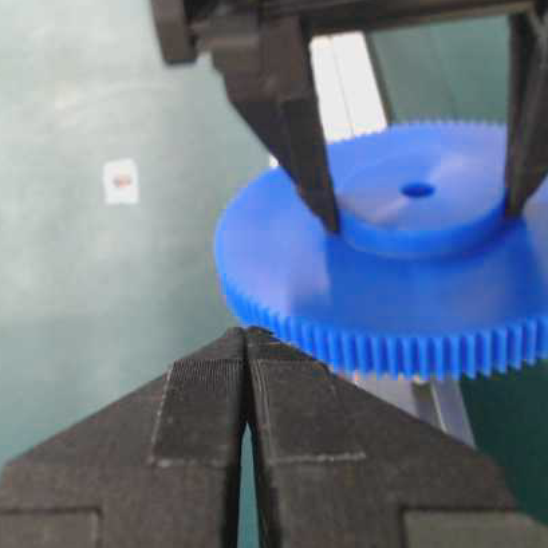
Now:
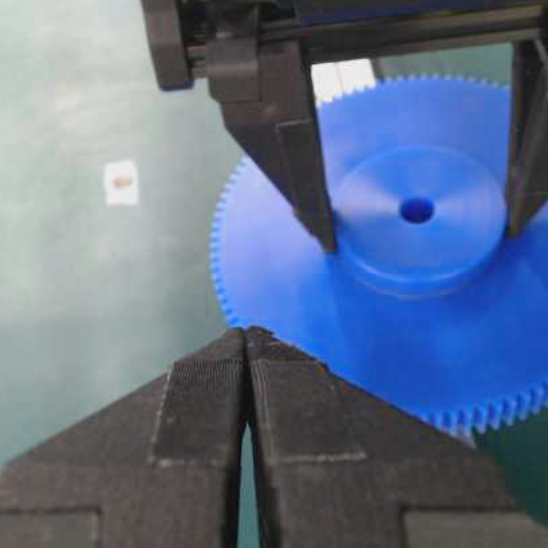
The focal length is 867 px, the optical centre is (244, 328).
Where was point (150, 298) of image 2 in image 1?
[150, 297]
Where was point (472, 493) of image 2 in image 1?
on the gripper
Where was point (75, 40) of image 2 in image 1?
[75, 40]
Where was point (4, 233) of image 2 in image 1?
[4, 233]
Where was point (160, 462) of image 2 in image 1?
on the gripper
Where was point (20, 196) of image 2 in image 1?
[20, 195]
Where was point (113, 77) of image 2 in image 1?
[112, 76]
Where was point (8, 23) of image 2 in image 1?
[8, 23]
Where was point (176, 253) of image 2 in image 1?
[176, 253]
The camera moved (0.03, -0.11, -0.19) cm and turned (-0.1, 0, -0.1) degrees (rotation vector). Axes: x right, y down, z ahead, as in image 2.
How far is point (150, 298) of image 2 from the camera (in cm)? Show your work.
Match in image 1: (150, 297)
Lens distortion: small
With the camera's turn undone = (150, 297) rotated by (0.1, 0, 0.1) degrees = (150, 295)
Shift in y = 295 - 298 = -3 px, too small to triangulate
Depth by eye ≈ 39.7 cm
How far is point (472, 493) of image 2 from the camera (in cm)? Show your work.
Match in image 1: it moves with the camera, so can't triangulate
Depth by eye ≈ 8.6 cm
